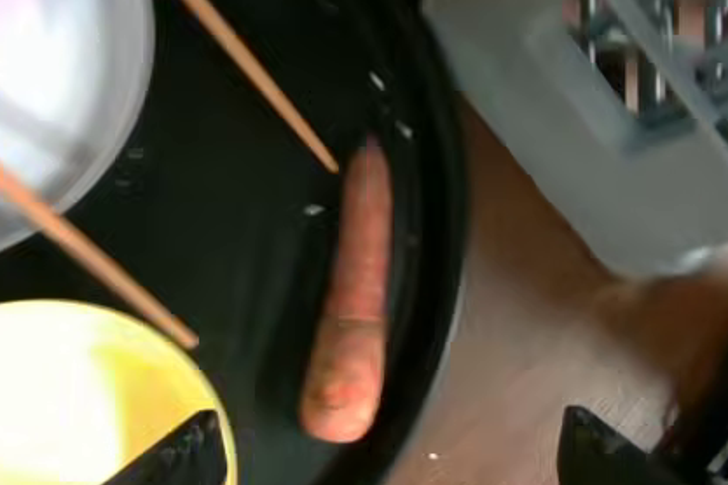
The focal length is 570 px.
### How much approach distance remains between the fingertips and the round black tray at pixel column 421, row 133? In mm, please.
I'd say 181 millimetres.

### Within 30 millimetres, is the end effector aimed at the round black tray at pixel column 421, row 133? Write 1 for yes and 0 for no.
1

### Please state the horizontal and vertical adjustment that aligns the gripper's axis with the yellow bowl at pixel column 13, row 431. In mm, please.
Shift 142 millimetres left and 85 millimetres down.

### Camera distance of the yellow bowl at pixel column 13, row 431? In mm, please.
I'd say 209 millimetres.

